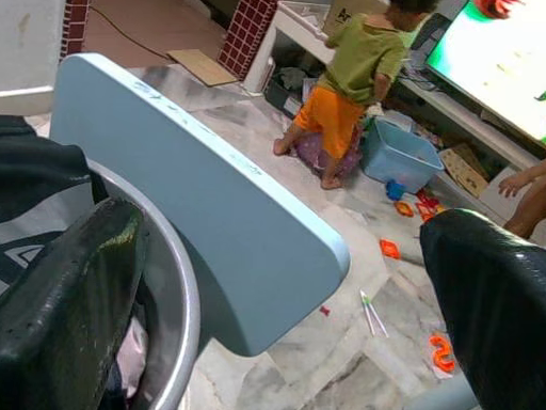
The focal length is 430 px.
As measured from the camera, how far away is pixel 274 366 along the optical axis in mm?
1061

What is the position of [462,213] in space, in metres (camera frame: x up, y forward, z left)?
(-0.002, 0.094, -0.040)

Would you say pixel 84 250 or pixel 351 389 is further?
pixel 351 389

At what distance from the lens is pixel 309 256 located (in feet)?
1.289

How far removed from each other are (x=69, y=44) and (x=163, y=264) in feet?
3.525

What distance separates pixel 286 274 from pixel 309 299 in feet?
0.102

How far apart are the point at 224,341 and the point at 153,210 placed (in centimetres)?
17.3

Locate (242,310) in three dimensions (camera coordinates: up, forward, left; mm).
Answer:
(-109, 448, 32)

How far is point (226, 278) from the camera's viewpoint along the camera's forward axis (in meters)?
0.446

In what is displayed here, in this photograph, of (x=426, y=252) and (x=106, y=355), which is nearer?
(x=106, y=355)

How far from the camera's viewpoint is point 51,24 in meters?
1.146

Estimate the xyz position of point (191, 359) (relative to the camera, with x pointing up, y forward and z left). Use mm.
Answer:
(-118, 328, 62)

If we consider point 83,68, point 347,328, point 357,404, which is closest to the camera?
point 83,68

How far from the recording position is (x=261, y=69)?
6.099 ft

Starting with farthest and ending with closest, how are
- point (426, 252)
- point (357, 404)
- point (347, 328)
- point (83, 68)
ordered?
point (347, 328) > point (357, 404) > point (83, 68) > point (426, 252)

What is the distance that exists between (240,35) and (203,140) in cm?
162.0

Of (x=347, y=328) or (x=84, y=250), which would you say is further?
(x=347, y=328)

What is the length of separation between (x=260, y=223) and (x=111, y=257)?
327mm

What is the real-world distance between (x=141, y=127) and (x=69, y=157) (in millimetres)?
91

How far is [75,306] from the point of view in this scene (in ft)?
0.213

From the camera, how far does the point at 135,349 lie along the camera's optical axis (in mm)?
387

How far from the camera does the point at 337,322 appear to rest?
1.238m

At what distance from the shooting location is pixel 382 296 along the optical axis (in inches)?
54.64
